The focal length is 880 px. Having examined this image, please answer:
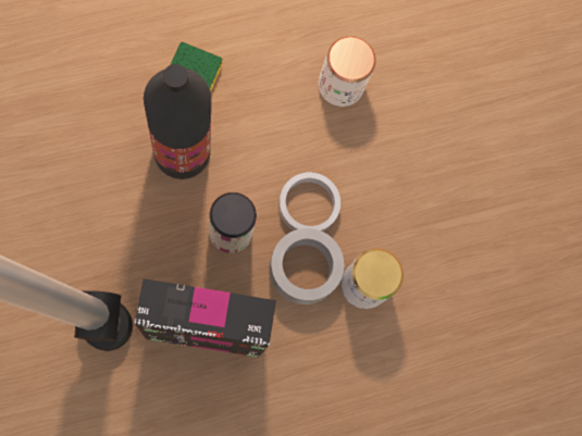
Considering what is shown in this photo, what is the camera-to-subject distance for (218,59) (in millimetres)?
1375

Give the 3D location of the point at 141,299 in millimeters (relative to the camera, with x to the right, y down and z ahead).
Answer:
(-186, 102, 1094)

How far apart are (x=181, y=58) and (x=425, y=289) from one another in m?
0.522

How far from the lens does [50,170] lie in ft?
4.395

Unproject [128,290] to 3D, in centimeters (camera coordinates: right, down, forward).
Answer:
(-24.2, 10.9, 131.0)

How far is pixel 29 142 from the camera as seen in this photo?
1.346 m

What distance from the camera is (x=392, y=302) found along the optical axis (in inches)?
52.91

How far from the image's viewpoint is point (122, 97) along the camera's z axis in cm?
137.6

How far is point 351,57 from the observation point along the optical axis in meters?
1.309

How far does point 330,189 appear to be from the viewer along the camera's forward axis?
135.5 cm

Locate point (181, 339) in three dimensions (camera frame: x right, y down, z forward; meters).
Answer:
(-0.152, 0.168, 1.210)

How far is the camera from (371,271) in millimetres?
1239

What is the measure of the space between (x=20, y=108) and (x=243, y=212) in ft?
1.337

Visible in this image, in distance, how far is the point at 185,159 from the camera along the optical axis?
1255 mm

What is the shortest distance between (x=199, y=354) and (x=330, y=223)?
27.8cm

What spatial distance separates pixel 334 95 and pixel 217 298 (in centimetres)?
42.3

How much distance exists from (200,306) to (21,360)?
34.2 centimetres

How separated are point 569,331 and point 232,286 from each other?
52.6 cm
